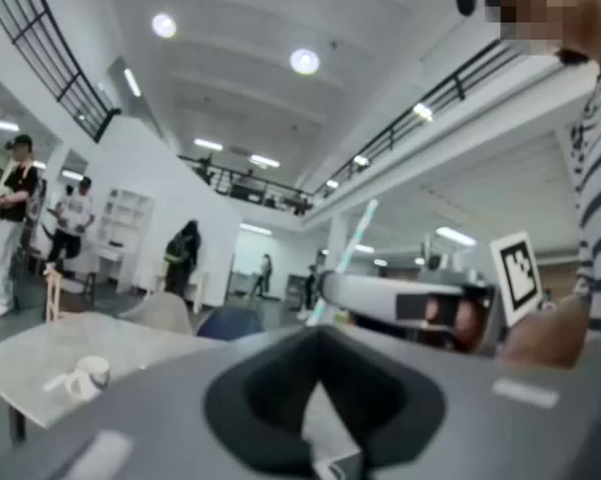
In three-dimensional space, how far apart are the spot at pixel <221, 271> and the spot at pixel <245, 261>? 78.6 in.
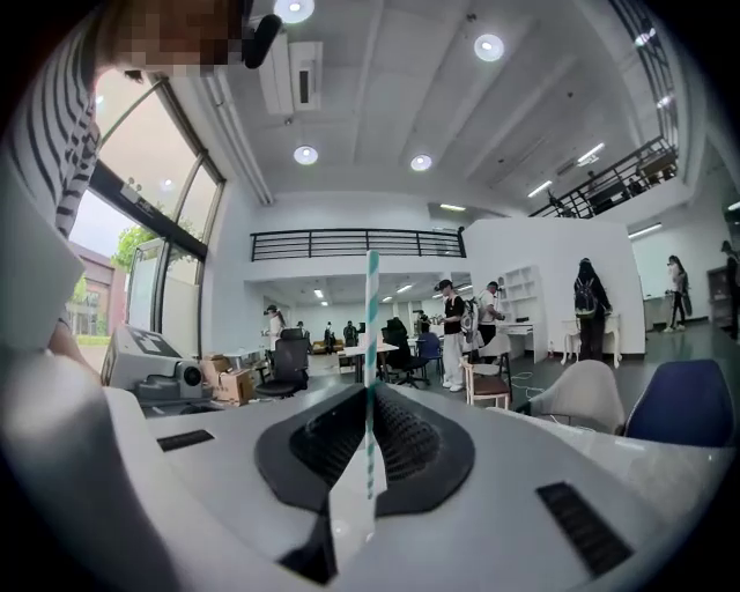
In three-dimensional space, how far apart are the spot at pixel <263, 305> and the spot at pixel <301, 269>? 69.6 in.
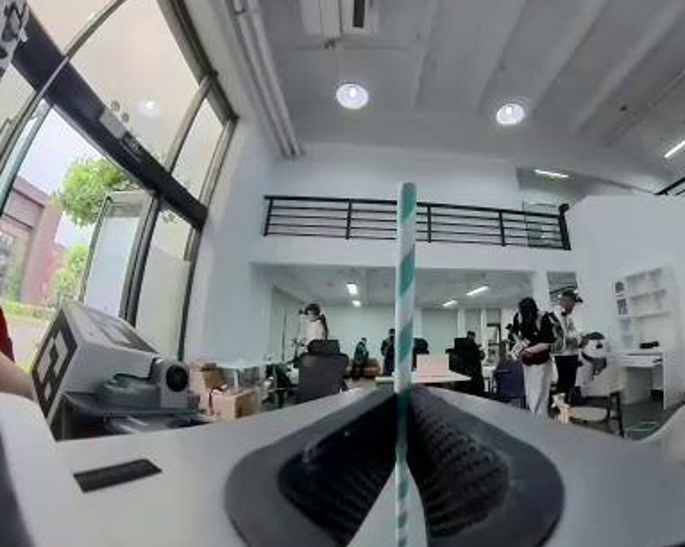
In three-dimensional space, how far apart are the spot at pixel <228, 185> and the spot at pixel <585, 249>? 234.9 in.
